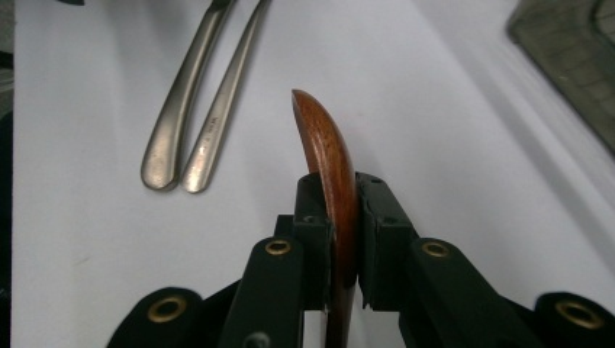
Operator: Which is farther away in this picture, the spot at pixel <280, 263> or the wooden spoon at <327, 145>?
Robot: It's the wooden spoon at <327, 145>.
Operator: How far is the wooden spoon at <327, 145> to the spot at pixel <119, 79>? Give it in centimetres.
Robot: About 14.6 cm, straight-line.
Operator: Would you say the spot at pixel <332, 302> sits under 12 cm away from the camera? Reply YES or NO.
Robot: YES
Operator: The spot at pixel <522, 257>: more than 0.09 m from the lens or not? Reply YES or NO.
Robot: YES
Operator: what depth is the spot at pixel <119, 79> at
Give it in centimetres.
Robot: About 17.2 cm.
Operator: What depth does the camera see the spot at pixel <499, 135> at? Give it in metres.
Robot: Roughly 0.143 m.
